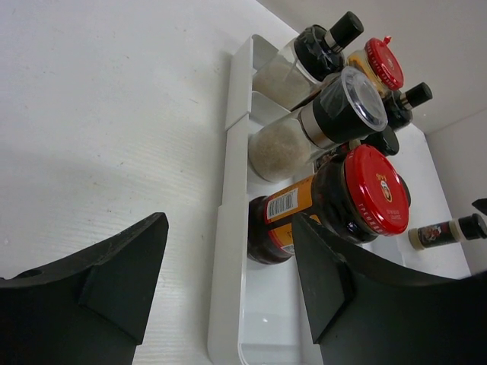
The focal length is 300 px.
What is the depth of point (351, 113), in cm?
23.6
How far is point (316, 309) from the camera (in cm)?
10.3
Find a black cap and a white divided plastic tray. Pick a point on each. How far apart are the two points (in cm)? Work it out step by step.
Black cap: at (472, 226), depth ≈ 45.0 cm
White divided plastic tray: at (259, 326), depth ≈ 26.6 cm
Difference across the image ≈ 34.7 cm
Depth difference = 45.0 − 26.6 = 18.4 cm
Straight-line distance = √(difference across the image² + depth difference²) = √(34.7² + 18.4²) = 39.3 cm
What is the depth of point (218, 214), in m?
0.283
